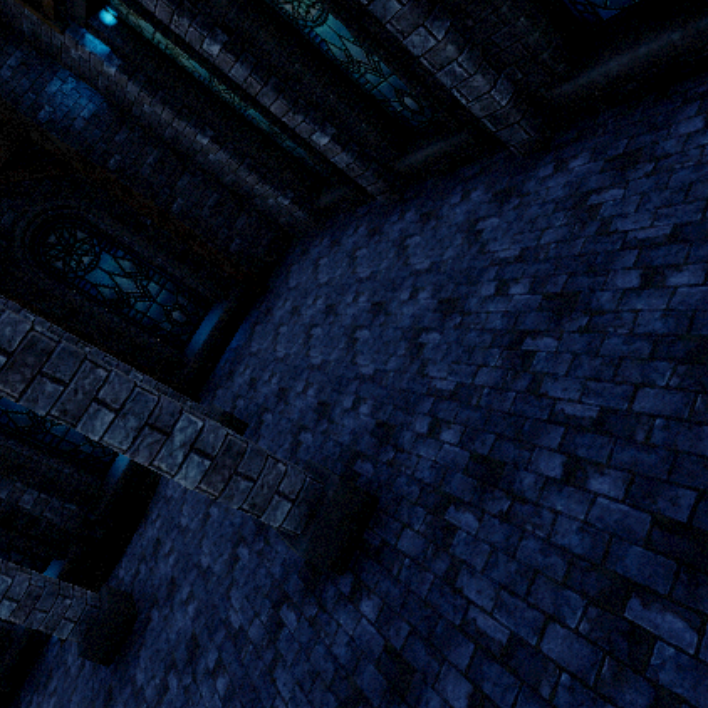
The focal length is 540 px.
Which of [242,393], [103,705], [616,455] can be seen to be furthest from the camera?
[242,393]

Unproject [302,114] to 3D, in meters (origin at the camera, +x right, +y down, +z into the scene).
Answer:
(-0.76, -3.53, 7.58)

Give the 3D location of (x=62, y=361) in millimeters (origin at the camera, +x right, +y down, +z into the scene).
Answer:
(-2070, 40, 3770)

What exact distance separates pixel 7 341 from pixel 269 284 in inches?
342

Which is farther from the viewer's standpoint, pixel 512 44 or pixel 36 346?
pixel 512 44

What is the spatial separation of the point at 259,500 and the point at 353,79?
5.61 meters

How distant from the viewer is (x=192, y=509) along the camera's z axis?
8.53m

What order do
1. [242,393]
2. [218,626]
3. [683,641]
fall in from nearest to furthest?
[683,641]
[218,626]
[242,393]

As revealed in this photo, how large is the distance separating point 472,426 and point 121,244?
938 cm

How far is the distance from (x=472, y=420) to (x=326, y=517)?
149 centimetres

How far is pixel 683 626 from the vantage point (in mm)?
2709

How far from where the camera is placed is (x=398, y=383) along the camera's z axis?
5739 mm

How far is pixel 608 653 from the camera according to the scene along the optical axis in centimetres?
291

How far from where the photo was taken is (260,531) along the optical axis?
6.43 meters

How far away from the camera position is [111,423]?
3950 millimetres

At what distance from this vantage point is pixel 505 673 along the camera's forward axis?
129 inches

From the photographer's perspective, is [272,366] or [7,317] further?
[272,366]

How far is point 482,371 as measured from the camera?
477cm

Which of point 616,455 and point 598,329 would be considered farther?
point 598,329

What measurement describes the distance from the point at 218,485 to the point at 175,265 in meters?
7.91

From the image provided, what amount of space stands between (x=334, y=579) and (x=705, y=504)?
3.08 meters

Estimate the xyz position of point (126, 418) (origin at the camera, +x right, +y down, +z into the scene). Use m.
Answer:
(-1.69, 0.46, 3.99)

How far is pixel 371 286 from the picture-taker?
7.60 metres
